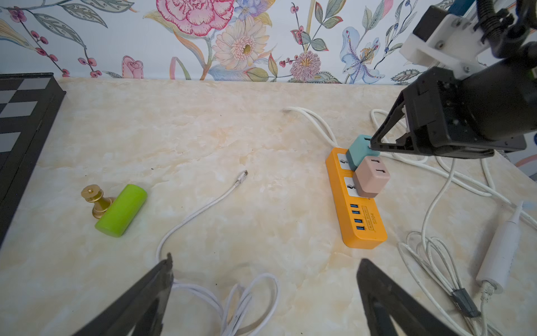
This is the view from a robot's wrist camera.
If the orange power strip were picked up and set down at the green cylinder, it would have traveled across the image to the left.
To place the green cylinder at the pink charger block at [372, 175], the robot would have to move it horizontally to the right in the image.
If the robot picked up the teal plug, it would carry it to the green cylinder by moving it to the left in the frame.
the on-screen vertical direction for getting the teal plug to the green cylinder is down
